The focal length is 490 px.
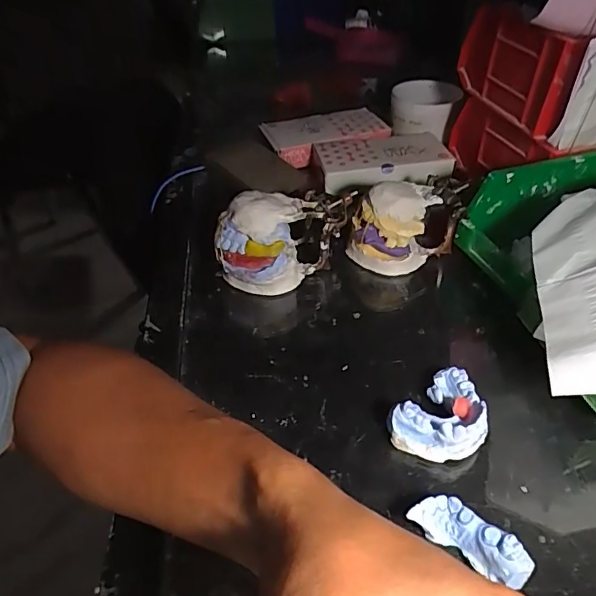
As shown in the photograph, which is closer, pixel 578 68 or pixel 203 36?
pixel 578 68

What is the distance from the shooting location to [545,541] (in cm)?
27.8

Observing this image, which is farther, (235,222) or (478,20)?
(478,20)

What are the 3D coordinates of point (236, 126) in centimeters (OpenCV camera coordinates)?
(-10.1, -28.5, 81.1)

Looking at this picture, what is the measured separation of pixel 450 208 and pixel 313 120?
0.29m

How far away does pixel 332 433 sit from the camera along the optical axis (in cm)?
33.4

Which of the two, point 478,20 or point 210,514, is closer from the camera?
point 210,514

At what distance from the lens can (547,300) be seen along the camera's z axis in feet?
1.04

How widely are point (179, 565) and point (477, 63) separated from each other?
1.853ft

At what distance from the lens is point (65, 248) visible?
6.098 feet

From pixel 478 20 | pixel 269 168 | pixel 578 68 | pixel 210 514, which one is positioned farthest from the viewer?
pixel 269 168

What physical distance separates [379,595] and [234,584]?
14.1 cm

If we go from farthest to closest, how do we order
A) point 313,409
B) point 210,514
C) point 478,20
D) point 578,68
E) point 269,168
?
point 269,168, point 478,20, point 578,68, point 313,409, point 210,514

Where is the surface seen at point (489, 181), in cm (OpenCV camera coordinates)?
(16.3, -9.9, 41.6)

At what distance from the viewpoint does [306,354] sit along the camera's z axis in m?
0.39

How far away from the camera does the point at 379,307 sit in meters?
0.50

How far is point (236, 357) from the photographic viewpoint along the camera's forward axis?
387 mm

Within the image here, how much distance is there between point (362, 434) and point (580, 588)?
0.464 feet

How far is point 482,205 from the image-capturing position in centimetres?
42.8

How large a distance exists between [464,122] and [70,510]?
3.660 feet

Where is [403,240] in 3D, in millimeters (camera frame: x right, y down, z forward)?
(94, -51, 438)

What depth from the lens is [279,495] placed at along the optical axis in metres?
0.19

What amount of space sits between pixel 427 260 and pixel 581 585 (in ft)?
0.95
